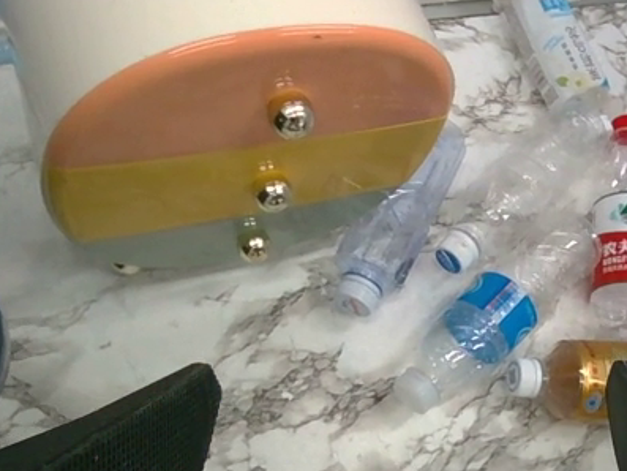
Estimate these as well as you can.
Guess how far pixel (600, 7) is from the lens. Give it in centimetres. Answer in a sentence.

From the lens, pixel (600, 7) is about 75.7 cm away.

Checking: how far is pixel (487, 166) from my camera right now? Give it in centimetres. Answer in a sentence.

The depth of pixel (487, 166) is 62.6 cm.

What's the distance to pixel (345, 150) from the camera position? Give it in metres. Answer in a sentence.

Seen from the camera, pixel (345, 150) lies at a depth of 0.410 m.

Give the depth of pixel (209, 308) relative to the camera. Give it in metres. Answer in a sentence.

The z-distance from the camera to pixel (209, 308) is 0.519 m.

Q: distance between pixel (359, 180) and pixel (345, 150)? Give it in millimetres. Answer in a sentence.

The actual distance between pixel (359, 180) and pixel (345, 150) is close to 44 mm.

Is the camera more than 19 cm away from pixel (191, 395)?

no

